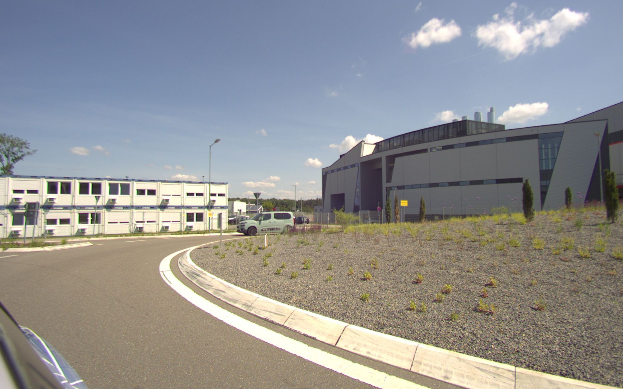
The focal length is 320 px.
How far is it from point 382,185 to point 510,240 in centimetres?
6924

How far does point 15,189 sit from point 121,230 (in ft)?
30.2

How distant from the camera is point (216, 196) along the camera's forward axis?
122 feet

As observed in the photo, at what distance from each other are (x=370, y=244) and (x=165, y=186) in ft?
104

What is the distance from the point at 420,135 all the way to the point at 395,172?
29.1ft

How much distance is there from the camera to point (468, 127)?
57.0 meters

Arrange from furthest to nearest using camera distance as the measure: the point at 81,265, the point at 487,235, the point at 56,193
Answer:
the point at 56,193
the point at 81,265
the point at 487,235

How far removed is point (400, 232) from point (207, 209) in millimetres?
30550

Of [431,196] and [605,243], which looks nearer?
[605,243]

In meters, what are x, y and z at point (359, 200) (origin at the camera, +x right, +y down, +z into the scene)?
(11.98, 1.45, 72.97)

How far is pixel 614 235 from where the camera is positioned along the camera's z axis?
20.1 feet

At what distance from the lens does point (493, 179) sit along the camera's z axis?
4956 centimetres

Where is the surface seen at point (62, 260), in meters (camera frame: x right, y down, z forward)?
(-7.70, 2.05, 10.21)

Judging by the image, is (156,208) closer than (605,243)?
No

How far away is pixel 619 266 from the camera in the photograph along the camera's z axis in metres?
4.89

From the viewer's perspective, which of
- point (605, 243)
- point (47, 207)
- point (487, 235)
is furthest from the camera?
point (47, 207)

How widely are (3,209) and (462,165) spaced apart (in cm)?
5766

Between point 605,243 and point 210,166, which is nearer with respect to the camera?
point 605,243

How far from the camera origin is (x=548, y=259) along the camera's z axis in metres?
5.57

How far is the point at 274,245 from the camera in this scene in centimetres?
998

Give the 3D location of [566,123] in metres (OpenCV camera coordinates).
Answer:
(36.21, -9.50, 45.09)

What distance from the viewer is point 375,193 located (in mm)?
74116

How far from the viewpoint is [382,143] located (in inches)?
2885
